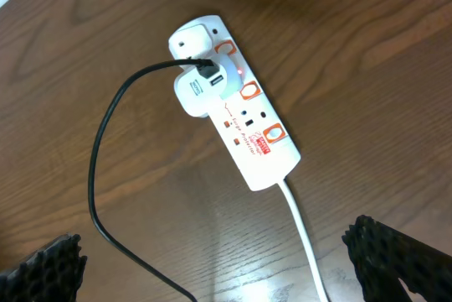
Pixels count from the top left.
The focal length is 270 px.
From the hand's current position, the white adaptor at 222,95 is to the right.
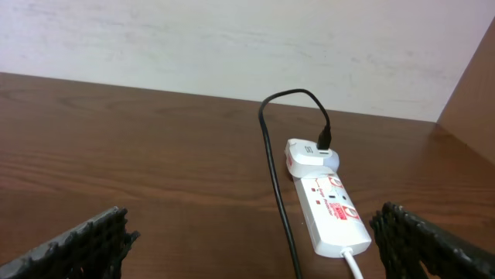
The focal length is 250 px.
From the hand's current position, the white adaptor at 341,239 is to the right.
